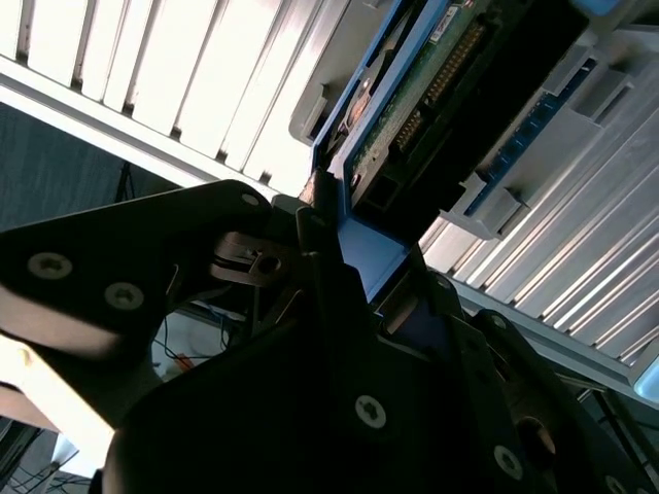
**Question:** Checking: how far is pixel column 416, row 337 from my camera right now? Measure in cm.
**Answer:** 10.9 cm

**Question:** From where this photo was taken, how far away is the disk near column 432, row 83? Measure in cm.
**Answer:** 10.8 cm

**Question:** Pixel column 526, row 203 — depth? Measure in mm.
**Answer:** 351 mm

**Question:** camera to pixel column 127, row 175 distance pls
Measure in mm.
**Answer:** 1065 mm

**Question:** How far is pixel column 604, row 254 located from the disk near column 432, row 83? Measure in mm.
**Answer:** 367 mm

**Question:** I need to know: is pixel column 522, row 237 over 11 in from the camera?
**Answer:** Yes

